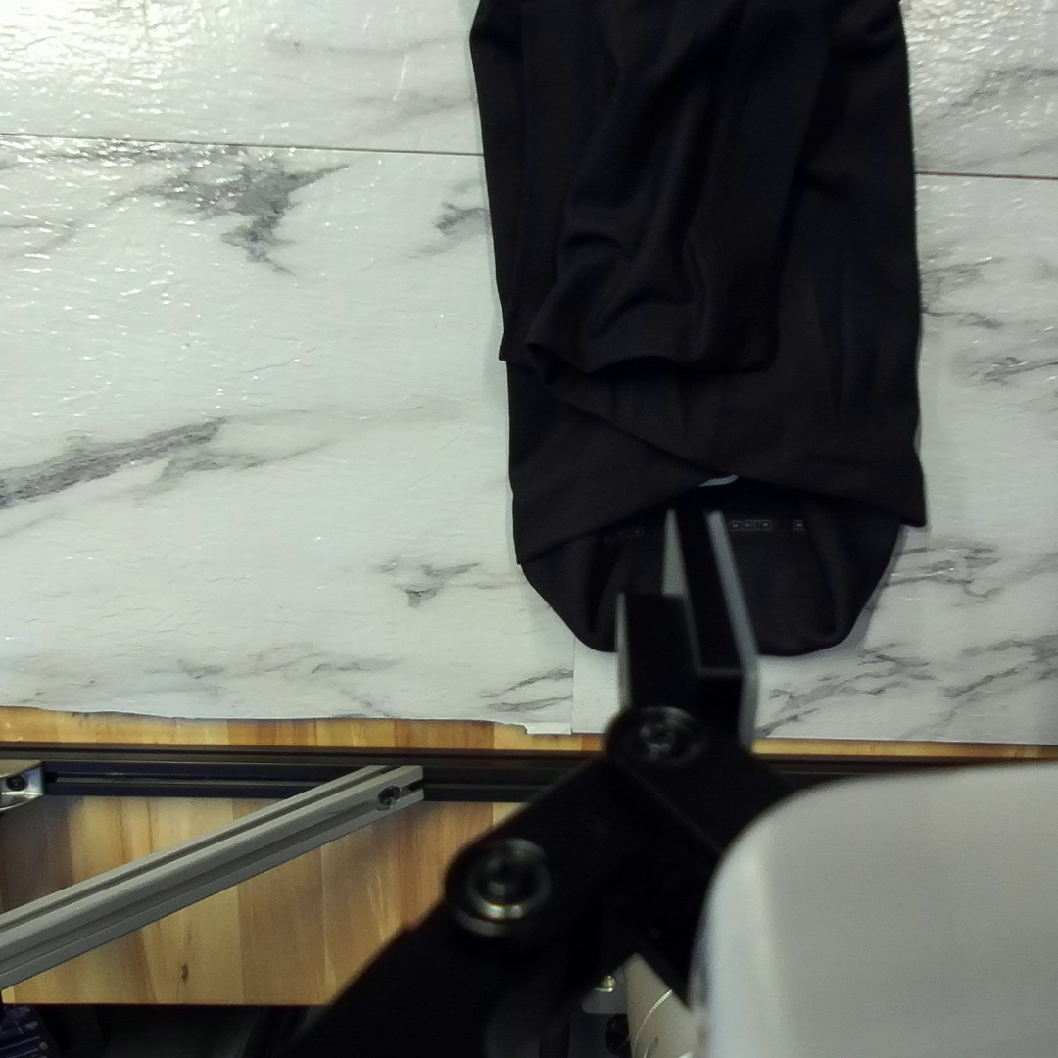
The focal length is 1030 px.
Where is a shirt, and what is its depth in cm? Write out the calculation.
Location: (718, 420)
Edges: (502, 334), (920, 314)
Size in pixels = sqrt((920 - 502)^2 + (334 - 314)^2) = 418 px
Physical size ≈ 18.8 cm
Depth = focal length * physical size / size in pixels = 1030 * 18.8 / 418 = 46.3 cm
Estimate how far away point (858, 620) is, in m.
0.515
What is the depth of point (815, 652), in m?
0.494
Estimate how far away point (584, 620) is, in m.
0.473
